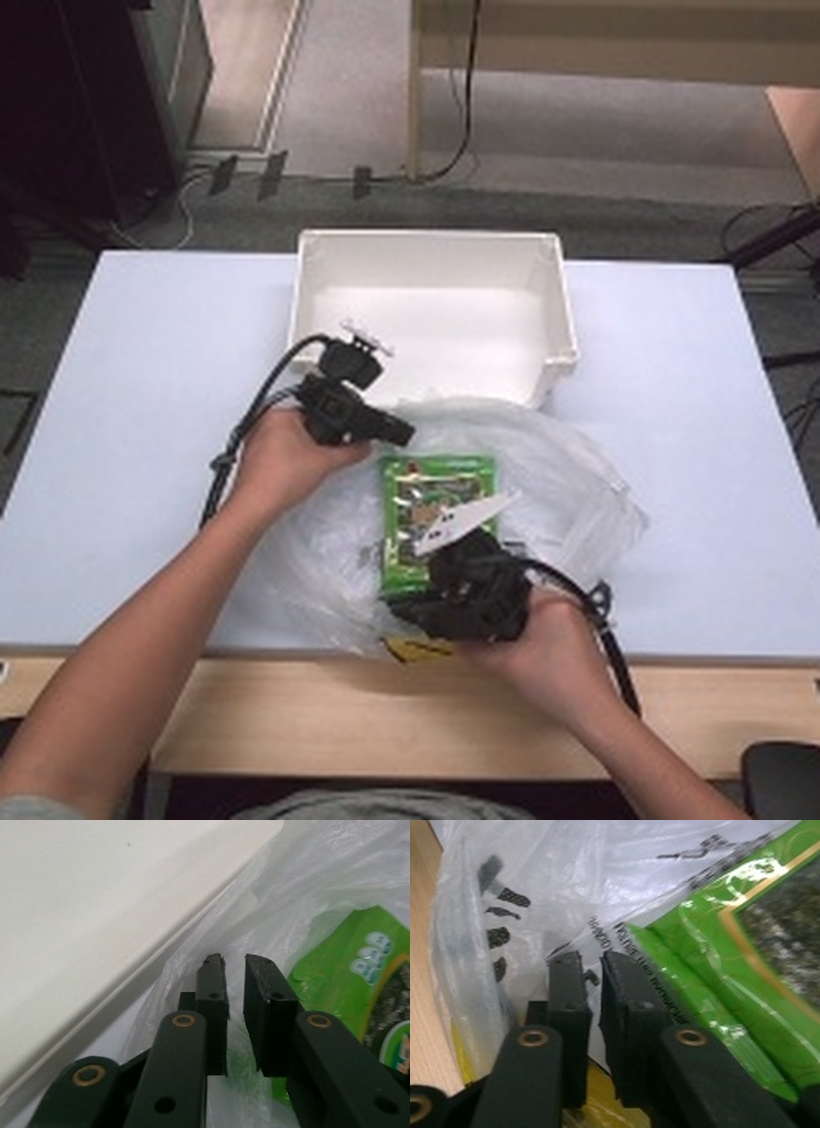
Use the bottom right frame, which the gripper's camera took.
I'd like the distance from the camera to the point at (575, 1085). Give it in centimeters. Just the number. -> 7.8
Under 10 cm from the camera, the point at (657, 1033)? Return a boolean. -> true
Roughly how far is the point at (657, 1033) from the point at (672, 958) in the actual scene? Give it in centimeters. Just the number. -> 3.7
